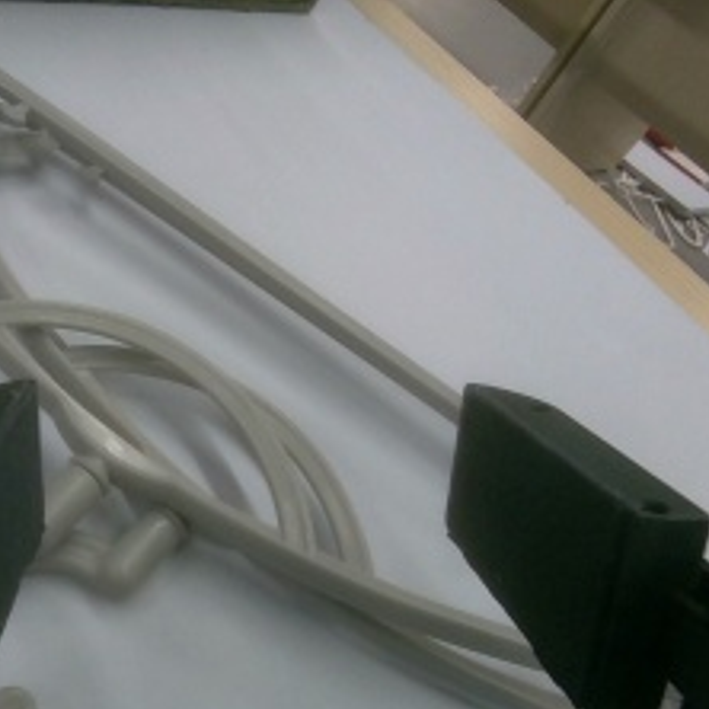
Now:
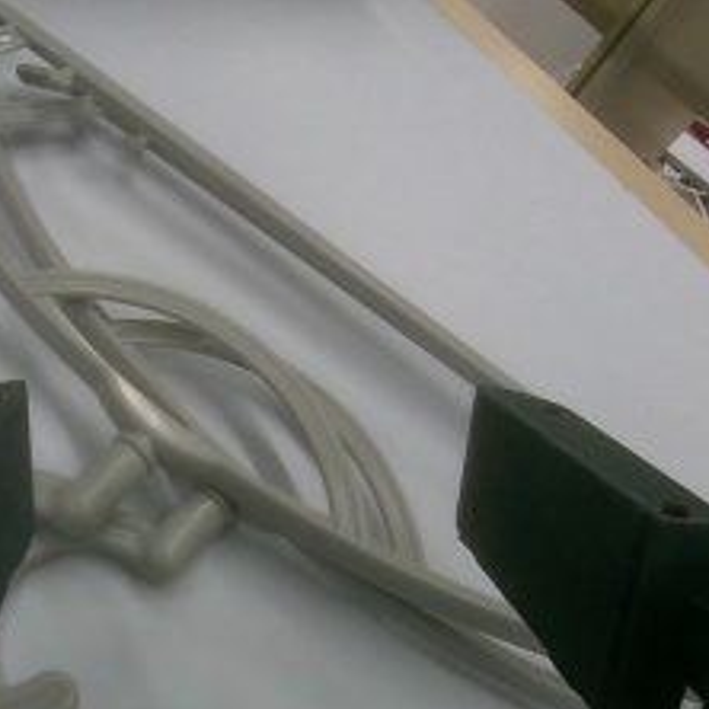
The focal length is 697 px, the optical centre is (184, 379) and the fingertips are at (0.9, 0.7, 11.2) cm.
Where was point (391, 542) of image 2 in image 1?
[340, 554]
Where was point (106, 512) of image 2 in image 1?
[64, 531]
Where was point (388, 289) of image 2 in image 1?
[338, 310]
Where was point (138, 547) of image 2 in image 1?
[94, 565]
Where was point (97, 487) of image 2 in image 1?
[55, 507]
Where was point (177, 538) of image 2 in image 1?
[132, 555]
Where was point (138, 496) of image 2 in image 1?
[95, 515]
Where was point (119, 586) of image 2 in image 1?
[76, 602]
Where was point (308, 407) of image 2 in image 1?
[258, 425]
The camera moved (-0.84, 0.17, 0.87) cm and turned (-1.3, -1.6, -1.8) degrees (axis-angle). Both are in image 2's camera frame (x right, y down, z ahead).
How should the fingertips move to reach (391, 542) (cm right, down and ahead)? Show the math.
Match in image 1: (340, 554)
Lens distortion: small
Without the rotation = (340, 554) rotated by (1.3, 1.6, 1.8) degrees = (354, 543)
Disparity in x = 354 - 391 = -37 px
Pixels from centre = 354 - 184 = 170 px
Depth = (focal length · move right - pixels from centre · move ahead) / disparity = (697 · (-0.84) - 170 · 0.87) / (-37) = (-585.48 - 147.9) / (-37) = -733.38 / (-37) = 19.8 cm
Right of the camera = (x - centre x) · depth / focal length = (391 - 184) · 19.8 / 697 = 5.9 cm
Down from the camera = (y - centre y) · depth / focal length = (542 - 379) · 19.8 / 697 = 4.6 cm
Offset = (right, down, depth) - fingertips = (5.9, 4.6, 19.8) - (0.9, 0.7, 11.2) = (5.0, 3.9, 8.6) cm
Between the fingers? no
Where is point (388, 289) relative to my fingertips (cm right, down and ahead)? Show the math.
Match in image 1: (338, 310)
Lens distortion: small
Without the rotation = (338, 310) rotated by (1.3, 1.6, 1.8) degrees = (361, 299)
Disparity in x = 361 - 388 = -27 px
Pixels from centre = 361 - 184 = 177 px
Depth = (focal length · move right - pixels from centre · move ahead) / disparity = (697 · (-0.84) - 177 · 0.87) / (-27) = (-585.48 - 153.99) / (-27) = -739.47 / (-27) = 27.4 cm
Right of the camera = (x - centre x) · depth / focal length = (388 - 184) · 27.4 / 697 = 8.0 cm
Down from the camera = (y - centre y) · depth / focal length = (289 - 379) · 27.4 / 697 = -3.5 cm
Offset = (right, down, depth) - fingertips = (8.0, -3.5, 27.4) - (0.9, 0.7, 11.2) = (7.1, -4.2, 16.2) cm
Between the fingers? no
